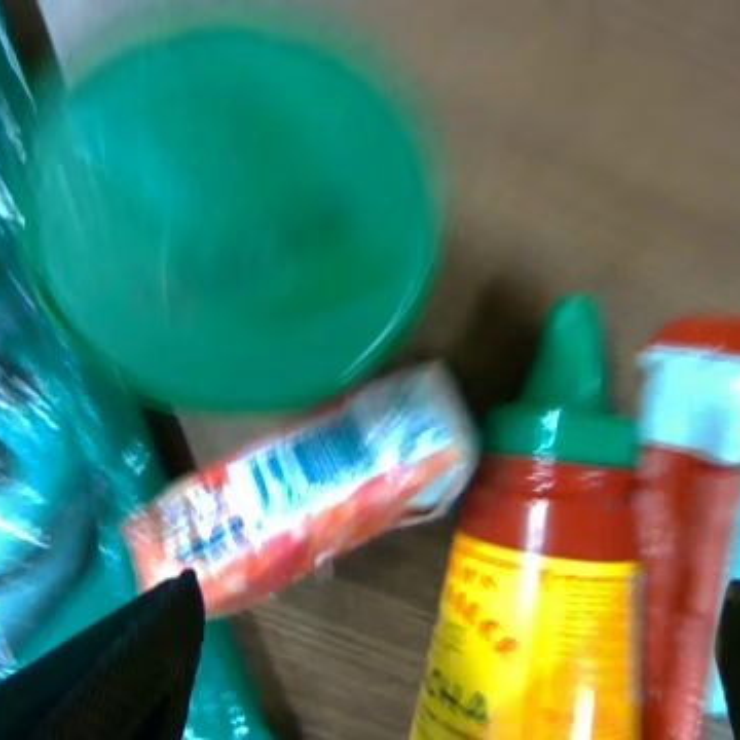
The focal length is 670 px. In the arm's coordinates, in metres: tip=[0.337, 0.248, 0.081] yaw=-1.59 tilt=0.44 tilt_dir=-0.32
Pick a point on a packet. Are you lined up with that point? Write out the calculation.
Packet: pixel (358, 473)
Going straight down, the gripper lands at: (430, 529)
Gap right in the picture ≈ -0.015 m
Gap up in the picture ≈ 0.013 m
Picture right, in the arm's axes = (cos(yaw), sin(yaw)) = (cos(-1.59), sin(-1.59)) = (-0.019, -1.000)
Picture up, in the arm's axes = (-sin(yaw), cos(yaw)) = (1.000, -0.019)
Move = gap right × picture right + gap up × picture up = -0.015 × (-0.019, -1.000) + 0.013 × (1.000, -0.019) = (0.013, 0.015) m
Target = tip + move = (0.337, 0.248) + (0.013, 0.015) = (0.350, 0.263) m
Length of the move = √(0.013² + 0.015²) = 0.01985 m
Lined up (within 0.02 m)? 0.01985 < 0.02, so yes
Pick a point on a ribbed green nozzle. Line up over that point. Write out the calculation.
Ribbed green nozzle: pixel (560, 424)
Going straight down, the gripper lands at: (430, 529)
Gap right in the picture ≈ 0.031 m
Gap up in the picture ≈ 0.021 m
Picture right, in the arm's axes = (cos(yaw), sin(yaw)) = (cos(-1.59), sin(-1.59)) = (-0.019, -1.000)
Picture up, in the arm's axes = (-sin(yaw), cos(yaw)) = (1.000, -0.019)
Move = gap right × picture right + gap up × picture up = 0.031 × (-0.019, -1.000) + 0.021 × (1.000, -0.019) = (0.020, -0.031) m
Target = tip + move = (0.337, 0.248) + (0.020, -0.031) = (0.357, 0.217) m
Length of the move = √(0.020² + (-0.031)²) = 0.037 m
Lined up to begin with (within 0.02 m)? 0.037 ≥ 0.02, so no
